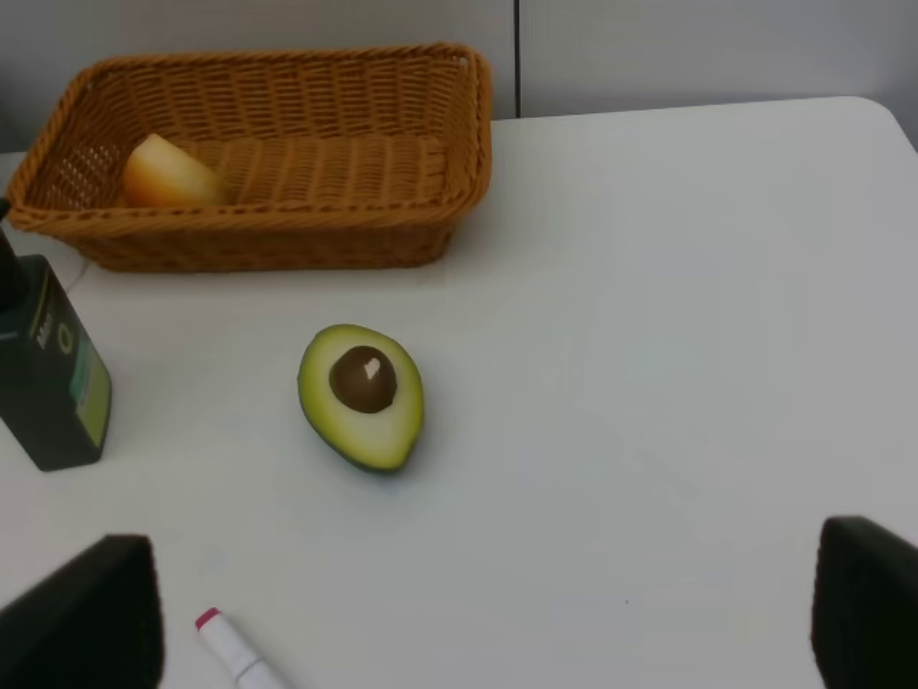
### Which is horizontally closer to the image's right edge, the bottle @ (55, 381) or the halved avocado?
the halved avocado

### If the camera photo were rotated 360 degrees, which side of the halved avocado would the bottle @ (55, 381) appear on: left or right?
left

